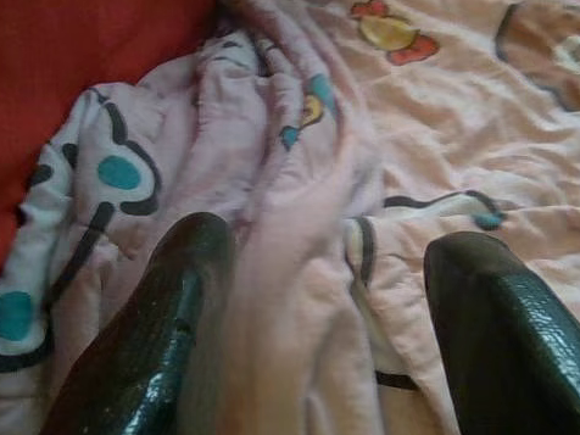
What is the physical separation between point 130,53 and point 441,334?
0.422 metres

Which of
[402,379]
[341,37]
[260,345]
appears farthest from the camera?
[341,37]

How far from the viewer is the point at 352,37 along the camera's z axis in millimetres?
576

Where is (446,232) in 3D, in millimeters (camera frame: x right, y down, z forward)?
(120, 11, 379)

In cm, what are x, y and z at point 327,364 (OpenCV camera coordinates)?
(2.1, 8.3, 27.8)

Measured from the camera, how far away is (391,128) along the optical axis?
1.573 ft

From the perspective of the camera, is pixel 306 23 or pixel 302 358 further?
pixel 306 23

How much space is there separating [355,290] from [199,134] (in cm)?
16.9

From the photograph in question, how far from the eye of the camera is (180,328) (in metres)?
0.064

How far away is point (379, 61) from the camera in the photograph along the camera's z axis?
0.546m

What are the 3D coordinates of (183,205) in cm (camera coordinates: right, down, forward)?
(-7.0, -0.8, 32.3)

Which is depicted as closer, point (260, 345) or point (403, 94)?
point (260, 345)

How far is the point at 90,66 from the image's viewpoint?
364mm

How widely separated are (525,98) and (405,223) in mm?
238

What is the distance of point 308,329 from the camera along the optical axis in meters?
0.273

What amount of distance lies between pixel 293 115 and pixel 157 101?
11.4cm

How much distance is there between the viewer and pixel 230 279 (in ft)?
0.328

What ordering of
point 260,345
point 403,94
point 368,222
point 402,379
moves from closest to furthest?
1. point 260,345
2. point 402,379
3. point 368,222
4. point 403,94

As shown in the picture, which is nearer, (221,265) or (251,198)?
(221,265)

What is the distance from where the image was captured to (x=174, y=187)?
0.335 m

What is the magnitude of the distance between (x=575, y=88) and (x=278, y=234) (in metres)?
0.405

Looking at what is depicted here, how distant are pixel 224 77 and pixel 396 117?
0.565 feet

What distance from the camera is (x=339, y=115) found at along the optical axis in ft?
1.373
